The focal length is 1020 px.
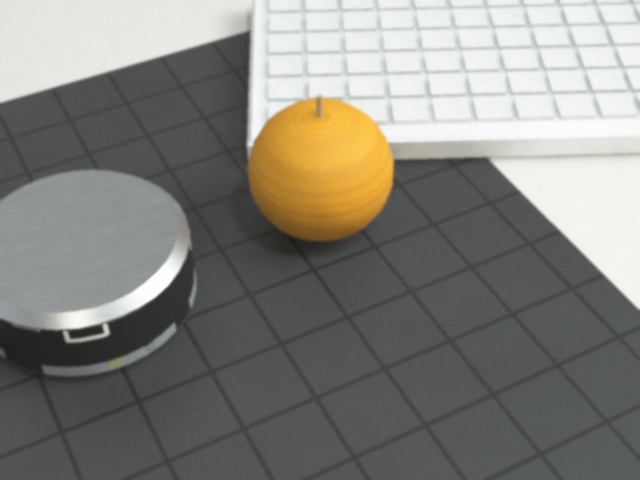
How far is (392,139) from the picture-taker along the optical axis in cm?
45.8

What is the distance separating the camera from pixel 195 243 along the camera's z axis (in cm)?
43.0

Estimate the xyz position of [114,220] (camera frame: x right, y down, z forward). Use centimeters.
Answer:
(-7.9, -0.7, 38.9)

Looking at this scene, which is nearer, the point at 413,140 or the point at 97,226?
the point at 97,226

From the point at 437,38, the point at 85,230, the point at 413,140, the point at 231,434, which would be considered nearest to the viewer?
the point at 231,434

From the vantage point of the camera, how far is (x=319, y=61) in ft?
1.625

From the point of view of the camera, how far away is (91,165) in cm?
46.7

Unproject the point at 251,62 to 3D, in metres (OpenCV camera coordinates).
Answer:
(-0.034, -0.088, 0.503)

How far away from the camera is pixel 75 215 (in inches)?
15.42

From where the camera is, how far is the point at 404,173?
1.512ft

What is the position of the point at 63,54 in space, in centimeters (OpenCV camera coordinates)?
(-13.4, -9.7, 53.3)

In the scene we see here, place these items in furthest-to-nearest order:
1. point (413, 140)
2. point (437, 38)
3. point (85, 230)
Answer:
point (437, 38)
point (413, 140)
point (85, 230)

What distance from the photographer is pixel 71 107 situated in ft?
1.637

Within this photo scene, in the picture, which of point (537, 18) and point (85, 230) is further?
point (537, 18)

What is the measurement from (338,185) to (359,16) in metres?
0.161

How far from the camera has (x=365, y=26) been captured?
51.7cm

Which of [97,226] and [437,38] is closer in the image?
[97,226]

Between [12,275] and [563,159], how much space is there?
9.81 inches

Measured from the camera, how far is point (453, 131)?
0.460 m

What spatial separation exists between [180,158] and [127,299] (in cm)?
12.4

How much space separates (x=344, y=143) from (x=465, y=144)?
0.087m

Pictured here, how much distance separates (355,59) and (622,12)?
0.144 m

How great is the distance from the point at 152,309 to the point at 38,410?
0.055 meters
